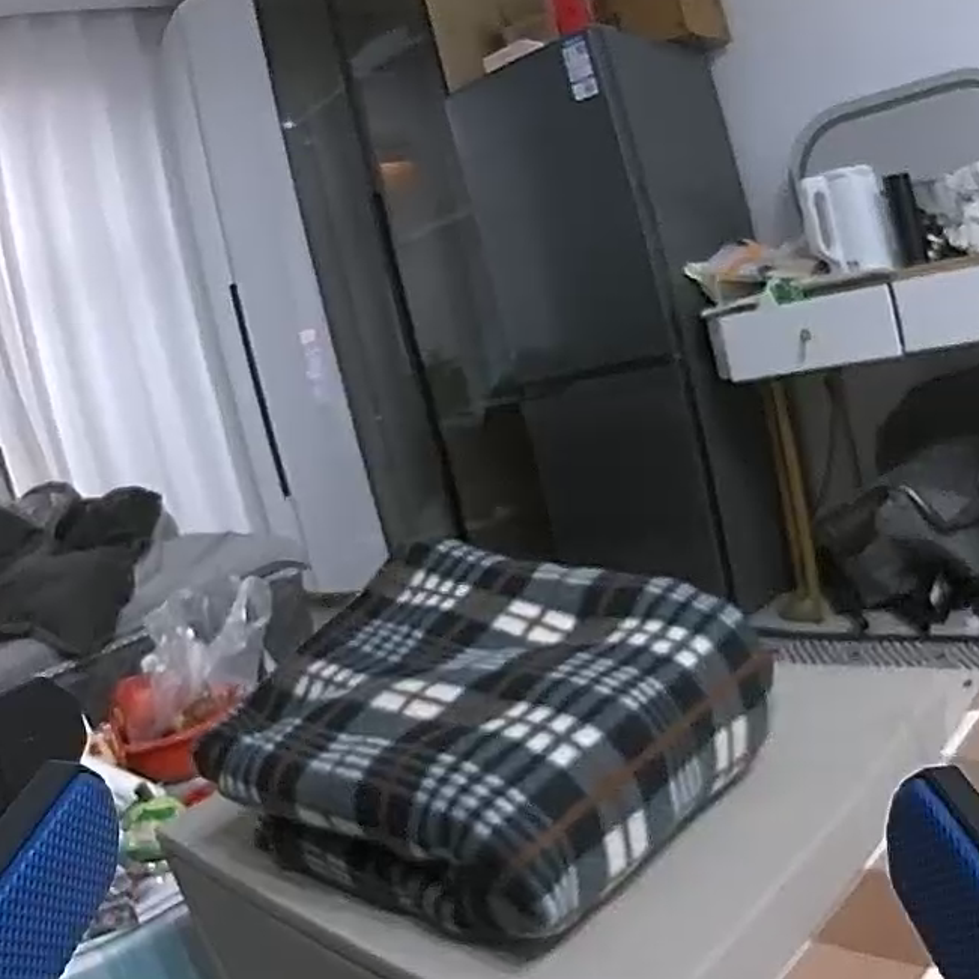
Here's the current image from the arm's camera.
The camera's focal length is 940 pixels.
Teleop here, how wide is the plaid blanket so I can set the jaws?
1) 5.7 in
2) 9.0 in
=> 2
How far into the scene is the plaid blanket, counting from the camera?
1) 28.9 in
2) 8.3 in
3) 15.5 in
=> 3
